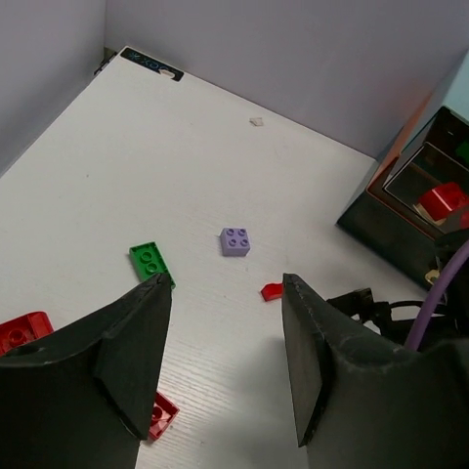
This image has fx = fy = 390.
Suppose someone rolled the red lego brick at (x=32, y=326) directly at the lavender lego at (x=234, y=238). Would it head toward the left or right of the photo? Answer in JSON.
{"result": "right"}
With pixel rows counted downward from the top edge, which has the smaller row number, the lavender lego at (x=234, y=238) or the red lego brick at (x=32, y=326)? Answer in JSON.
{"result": "the lavender lego"}
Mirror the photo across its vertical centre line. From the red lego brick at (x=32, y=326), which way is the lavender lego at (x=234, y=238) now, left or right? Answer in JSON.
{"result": "left"}
